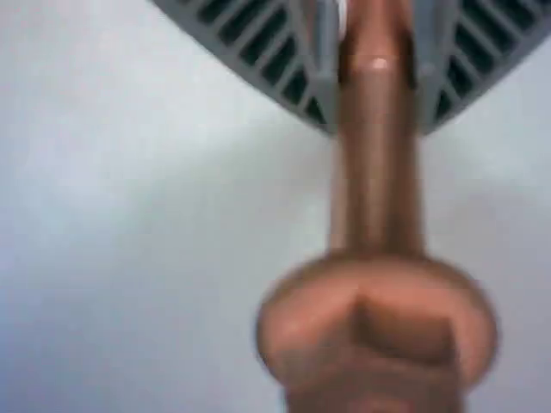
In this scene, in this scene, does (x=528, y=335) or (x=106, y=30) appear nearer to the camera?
(x=106, y=30)

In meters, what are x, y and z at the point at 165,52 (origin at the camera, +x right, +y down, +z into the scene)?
(-0.031, -0.043, 0.110)

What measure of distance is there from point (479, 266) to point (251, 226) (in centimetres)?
8.5

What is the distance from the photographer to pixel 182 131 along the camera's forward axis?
0.414ft

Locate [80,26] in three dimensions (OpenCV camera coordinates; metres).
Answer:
(-0.054, -0.050, 0.109)

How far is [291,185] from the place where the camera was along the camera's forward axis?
13.2 cm

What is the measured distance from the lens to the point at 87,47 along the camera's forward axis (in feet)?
0.371

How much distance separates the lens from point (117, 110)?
0.126 m

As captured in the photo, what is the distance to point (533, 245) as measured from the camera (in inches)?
5.14

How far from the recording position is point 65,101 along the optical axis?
12.7cm

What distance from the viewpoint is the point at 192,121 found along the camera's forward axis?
12.3 centimetres

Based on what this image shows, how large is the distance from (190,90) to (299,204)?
0.052 meters

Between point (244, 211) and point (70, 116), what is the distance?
0.067m

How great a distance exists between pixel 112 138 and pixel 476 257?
0.441 feet

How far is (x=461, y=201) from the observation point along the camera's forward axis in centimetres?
12.5
